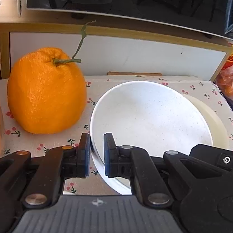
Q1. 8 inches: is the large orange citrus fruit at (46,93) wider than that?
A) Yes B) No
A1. B

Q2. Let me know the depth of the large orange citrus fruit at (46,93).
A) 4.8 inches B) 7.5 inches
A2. B

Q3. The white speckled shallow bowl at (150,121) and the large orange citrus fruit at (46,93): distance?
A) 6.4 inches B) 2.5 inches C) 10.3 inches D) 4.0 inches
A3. D

